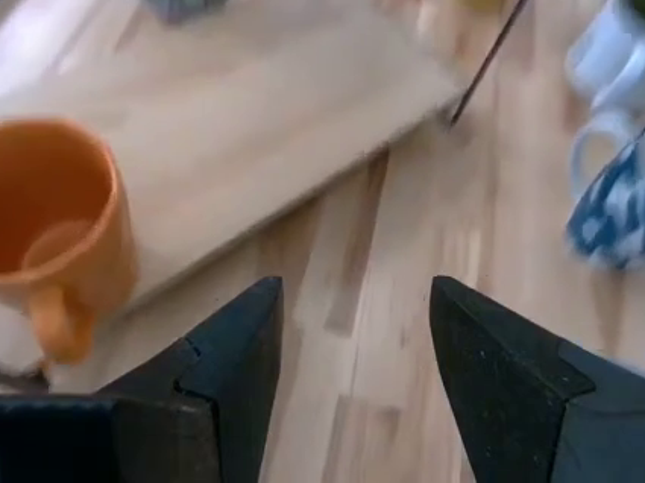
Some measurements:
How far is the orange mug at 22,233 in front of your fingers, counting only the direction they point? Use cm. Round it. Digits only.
17
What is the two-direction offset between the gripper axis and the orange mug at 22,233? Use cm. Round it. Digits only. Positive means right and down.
(-18, 5)
